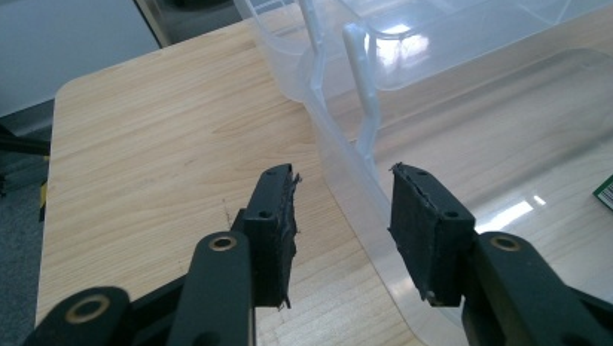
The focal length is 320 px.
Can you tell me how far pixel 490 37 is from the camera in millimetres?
154

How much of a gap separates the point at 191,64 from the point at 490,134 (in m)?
0.330

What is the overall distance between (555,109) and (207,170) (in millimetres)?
313

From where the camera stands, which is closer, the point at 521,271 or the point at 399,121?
the point at 521,271

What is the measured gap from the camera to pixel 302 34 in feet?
1.313

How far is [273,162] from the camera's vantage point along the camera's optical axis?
286 mm

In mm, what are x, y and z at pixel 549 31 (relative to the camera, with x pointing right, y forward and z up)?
(264, 345, 154)

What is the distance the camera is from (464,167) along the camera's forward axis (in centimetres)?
25.9

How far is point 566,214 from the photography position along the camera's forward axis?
22.6 cm

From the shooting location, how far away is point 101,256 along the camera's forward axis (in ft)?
0.837

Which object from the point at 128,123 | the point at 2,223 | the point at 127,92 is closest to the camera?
the point at 128,123

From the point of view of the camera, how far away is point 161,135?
0.324 m

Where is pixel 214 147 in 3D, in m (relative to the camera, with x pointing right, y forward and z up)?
(-0.086, 0.305, 0.024)

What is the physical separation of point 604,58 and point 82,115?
1.774 ft

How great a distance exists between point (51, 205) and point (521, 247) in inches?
13.95

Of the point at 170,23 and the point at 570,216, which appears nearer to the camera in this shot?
the point at 570,216

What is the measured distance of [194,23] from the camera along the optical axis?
161.6 cm

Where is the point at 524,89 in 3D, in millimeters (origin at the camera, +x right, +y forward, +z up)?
(204, 298, 78)

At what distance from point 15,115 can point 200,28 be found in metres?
0.839

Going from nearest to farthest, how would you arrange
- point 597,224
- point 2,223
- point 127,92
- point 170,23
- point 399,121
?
point 597,224 < point 399,121 < point 127,92 < point 2,223 < point 170,23

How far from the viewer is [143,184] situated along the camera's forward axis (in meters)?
0.291

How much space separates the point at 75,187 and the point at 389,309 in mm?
292

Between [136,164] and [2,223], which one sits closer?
[136,164]
